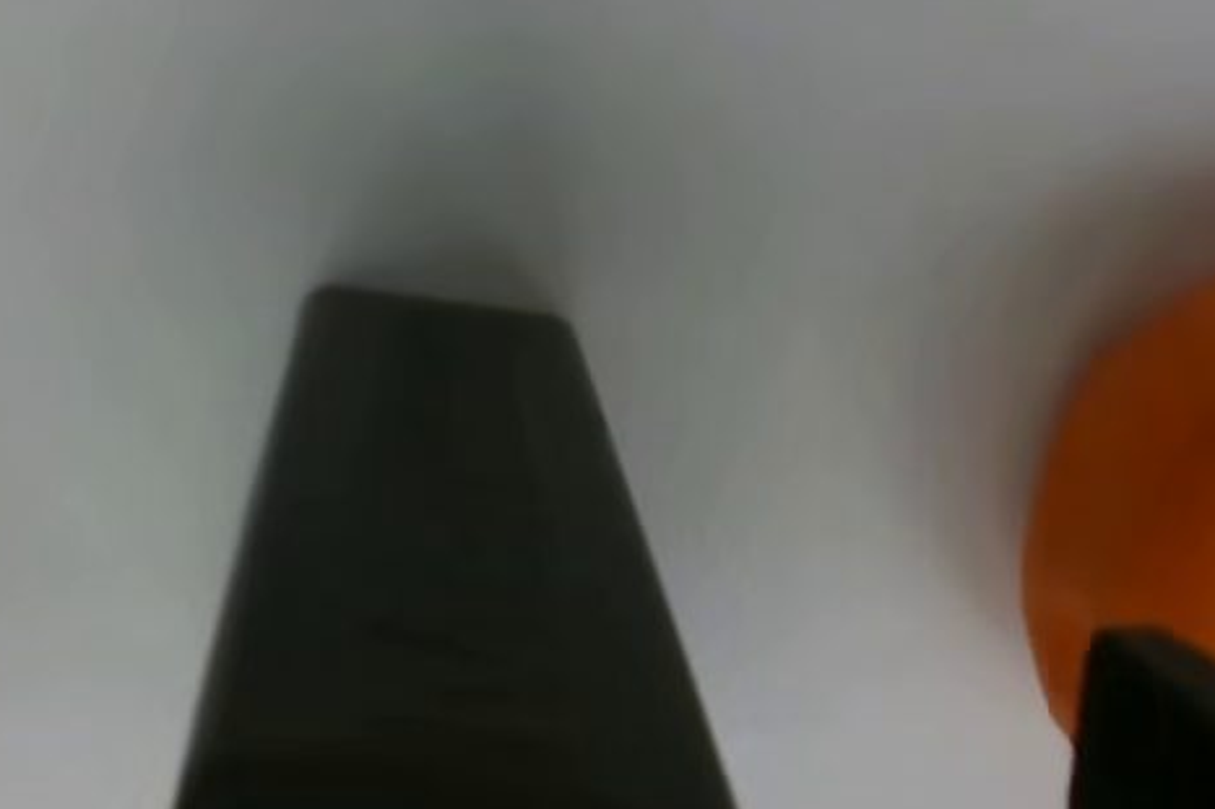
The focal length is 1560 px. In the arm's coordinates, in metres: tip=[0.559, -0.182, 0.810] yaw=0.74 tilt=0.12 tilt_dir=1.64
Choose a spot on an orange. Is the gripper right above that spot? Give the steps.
Orange: at (1151, 474)
Where the gripper would land: (408, 393)
Gap right in the picture: about 0.076 m
Gap up in the picture: about 0.001 m
Picture right, in the arm's axes = (cos(yaw), sin(yaw)) = (cos(0.74), sin(0.74)) = (0.738, 0.674)
Picture up, in the arm's axes = (-sin(yaw), cos(yaw)) = (-0.674, 0.738)
Move = gap right * picture right + gap up * picture up = 0.076 * (0.738, 0.674) + 0.001 * (-0.674, 0.738) = (0.055, 0.052) m
Goal = tip + move = (0.559, -0.182) + (0.055, 0.052) = (0.614, -0.130) m
Length of the move = sqrt(0.055^2 + 0.052^2) = 0.076 m
Lined up (within 0.02 m)? 0.076 >= 0.02, so no
